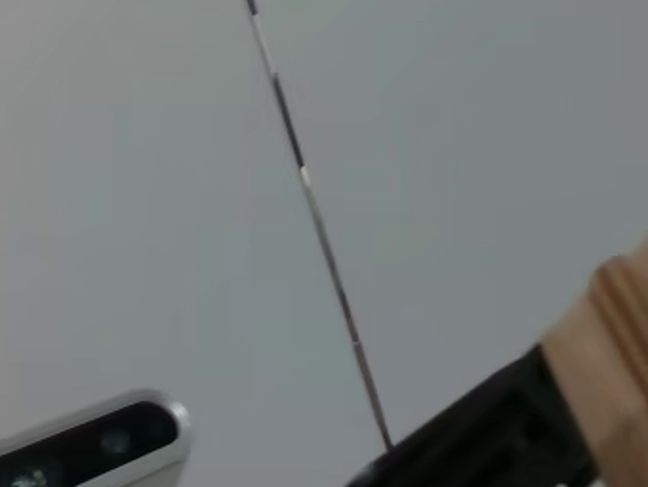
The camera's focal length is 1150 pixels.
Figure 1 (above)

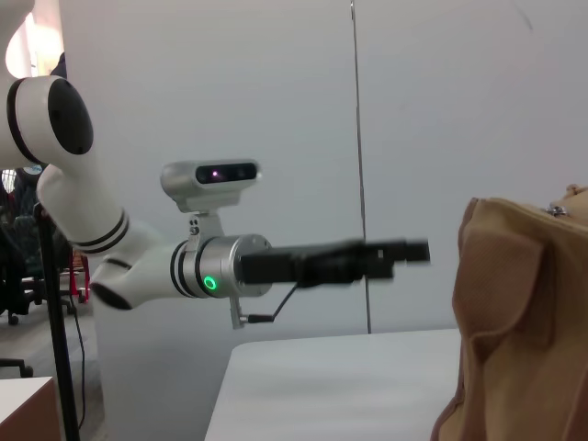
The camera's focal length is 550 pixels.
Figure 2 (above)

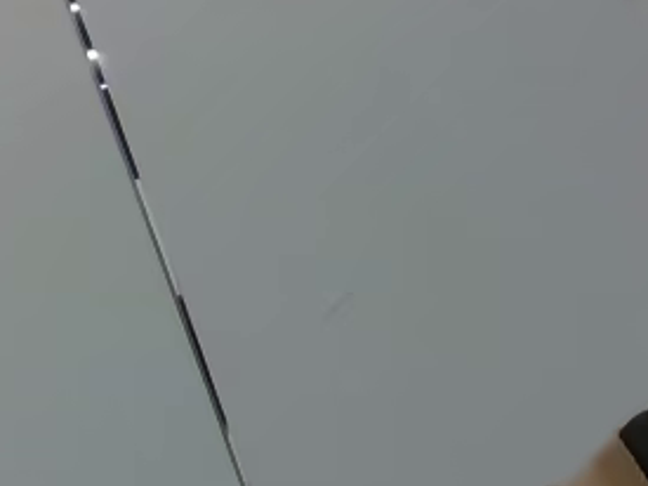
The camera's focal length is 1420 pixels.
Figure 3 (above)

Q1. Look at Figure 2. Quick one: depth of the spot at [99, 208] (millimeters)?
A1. approx. 536 millimetres

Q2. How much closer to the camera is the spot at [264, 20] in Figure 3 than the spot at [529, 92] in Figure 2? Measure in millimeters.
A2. 127 millimetres

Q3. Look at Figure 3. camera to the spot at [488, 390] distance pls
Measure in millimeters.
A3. approx. 650 millimetres

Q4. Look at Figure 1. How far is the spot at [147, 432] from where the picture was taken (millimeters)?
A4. approx. 340 millimetres

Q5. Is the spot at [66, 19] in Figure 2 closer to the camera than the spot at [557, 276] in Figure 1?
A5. no

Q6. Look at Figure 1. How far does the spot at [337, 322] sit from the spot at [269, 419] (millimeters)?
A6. approx. 67 millimetres

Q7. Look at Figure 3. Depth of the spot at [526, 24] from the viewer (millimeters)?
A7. approx. 649 millimetres

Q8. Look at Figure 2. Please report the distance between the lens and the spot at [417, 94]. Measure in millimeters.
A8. approx. 767 millimetres

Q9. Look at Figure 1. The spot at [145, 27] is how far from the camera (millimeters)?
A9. approx. 622 millimetres

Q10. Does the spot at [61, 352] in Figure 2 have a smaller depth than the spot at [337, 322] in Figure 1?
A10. no

